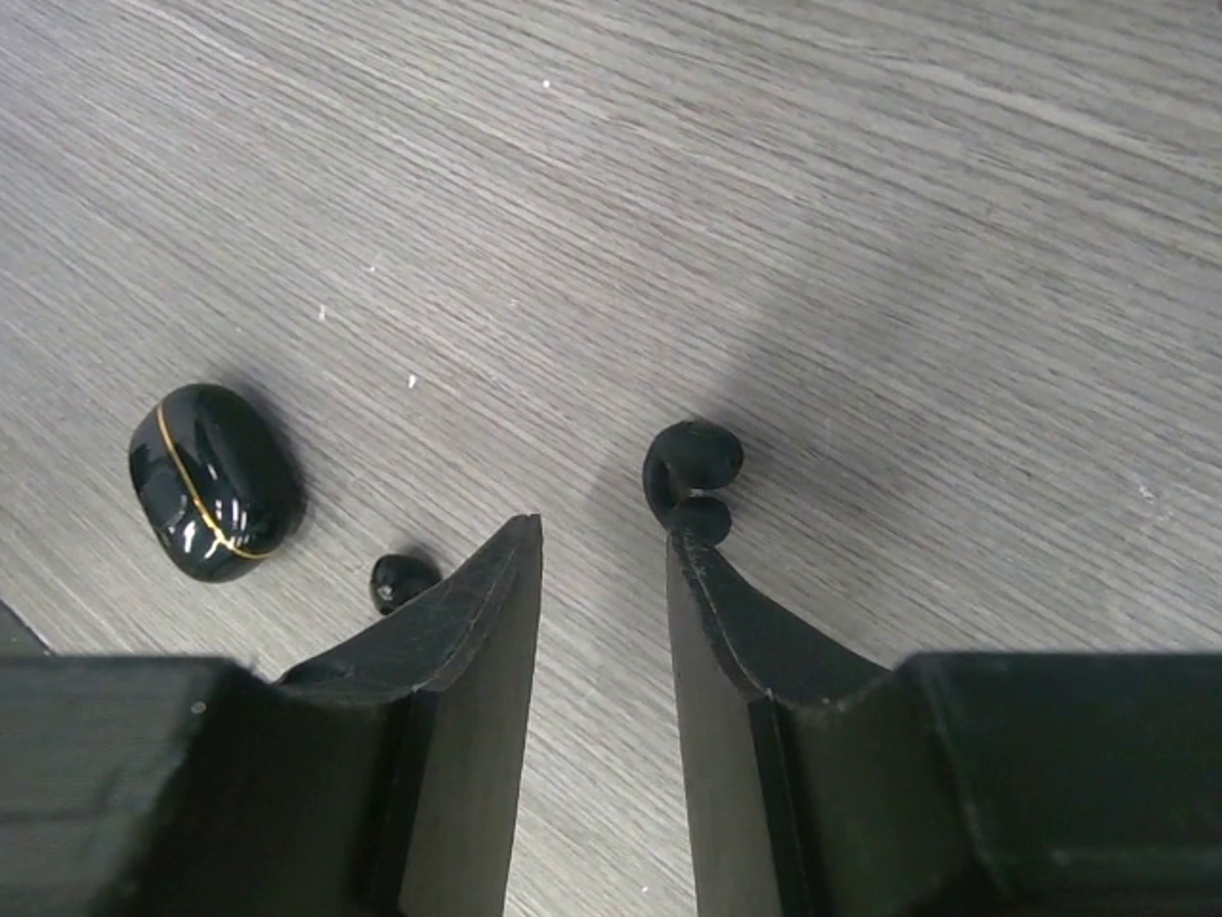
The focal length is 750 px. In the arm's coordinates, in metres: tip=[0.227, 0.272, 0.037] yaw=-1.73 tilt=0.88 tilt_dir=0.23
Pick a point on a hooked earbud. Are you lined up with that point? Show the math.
Hooked earbud: pixel (692, 469)
Spot straight below the gripper: (644, 529)
Gap right in the image ~ 0.015 m
Gap up in the image ~ 0.016 m
Image right, in the arm's axes = (cos(yaw), sin(yaw)) = (cos(-1.73), sin(-1.73)) = (-0.159, -0.987)
Image up, in the arm's axes = (-sin(yaw), cos(yaw)) = (0.987, -0.159)
Move = gap right * image right + gap up * image up = 0.015 * (-0.159, -0.987) + 0.016 * (0.987, -0.159) = (0.013, -0.017) m
New position = tip + move = (0.227, 0.272) + (0.013, -0.017) = (0.240, 0.255) m
Length of the move = sqrt(0.013**2 + (-0.017)**2) = 0.021 m
Lined up (within 0.02 m)? 0.021 >= 0.02, so no
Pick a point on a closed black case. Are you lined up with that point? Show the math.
Closed black case: pixel (214, 480)
Spot straight below the gripper: (644, 529)
Gap right in the image ~ -0.114 m
Gap up in the image ~ 0.008 m
Image right, in the arm's axes = (cos(yaw), sin(yaw)) = (cos(-1.73), sin(-1.73)) = (-0.159, -0.987)
Image up, in the arm's axes = (-sin(yaw), cos(yaw)) = (0.987, -0.159)
Move = gap right * image right + gap up * image up = -0.114 * (-0.159, -0.987) + 0.008 * (0.987, -0.159) = (0.026, 0.111) m
New position = tip + move = (0.227, 0.272) + (0.026, 0.111) = (0.253, 0.383) m
Length of the move = sqrt(0.026**2 + 0.111**2) = 0.114 m
Lined up (within 0.02 m)? 0.114 >= 0.02, so no
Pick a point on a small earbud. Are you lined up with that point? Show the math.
Small earbud: pixel (401, 577)
Spot straight below the gripper: (644, 529)
Gap right in the image ~ -0.062 m
Gap up in the image ~ -0.016 m
Image right, in the arm's axes = (cos(yaw), sin(yaw)) = (cos(-1.73), sin(-1.73)) = (-0.159, -0.987)
Image up, in the arm's axes = (-sin(yaw), cos(yaw)) = (0.987, -0.159)
Move = gap right * image right + gap up * image up = -0.062 * (-0.159, -0.987) + (-0.016) * (0.987, -0.159) = (-0.006, 0.064) m
New position = tip + move = (0.227, 0.272) + (-0.006, 0.064) = (0.221, 0.336) m
Length of the move = sqrt((-0.006)**2 + 0.064**2) = 0.064 m
Lined up (within 0.02 m)? 0.064 >= 0.02, so no
